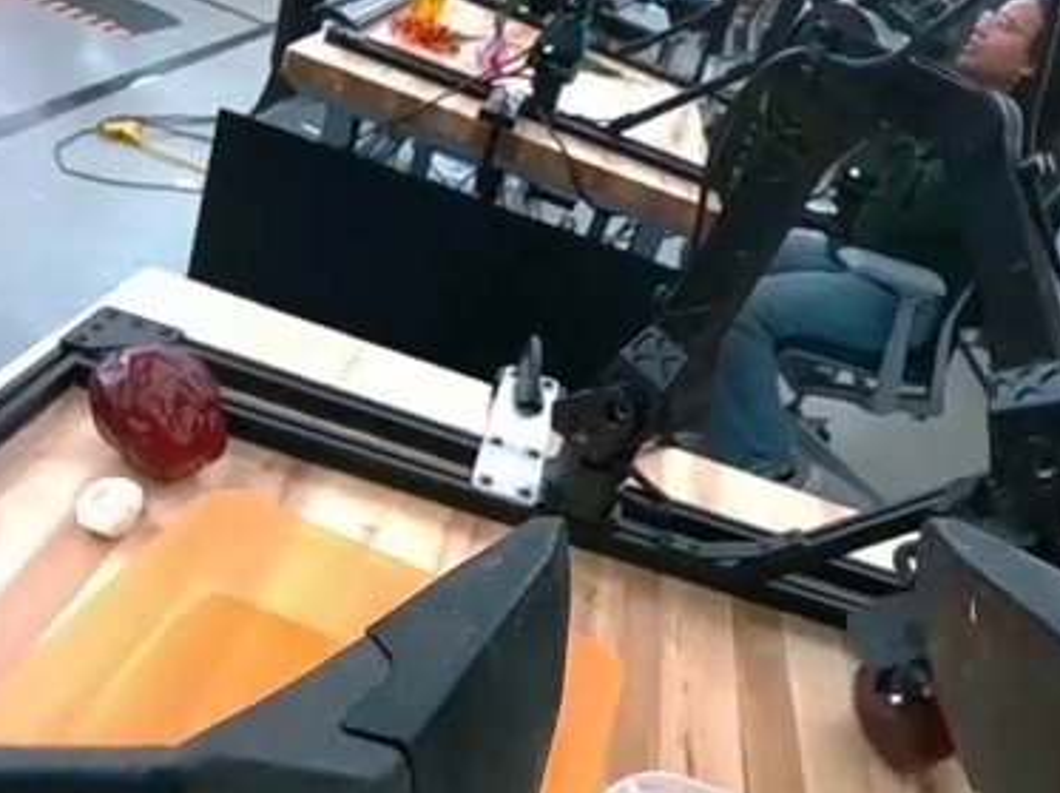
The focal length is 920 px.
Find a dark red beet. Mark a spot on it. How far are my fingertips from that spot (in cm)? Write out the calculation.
Where the fingertips would meet: pixel (756, 567), depth ≈ 11.0 cm
Dark red beet: pixel (157, 399), depth ≈ 56.7 cm
Ahead = object depth - fingertip depth = 56.7 - 11.0 = 45.7 cm
Right of the fingertips ≈ -32.8 cm
Down from the fingertips ≈ -2.3 cm
Total distance = √(ahead² + right² + down²) = √(45.7² + (-32.8)² + (-2.3)²) = 56.3 cm
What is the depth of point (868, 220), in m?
2.08
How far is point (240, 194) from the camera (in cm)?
158.5
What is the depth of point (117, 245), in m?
2.37
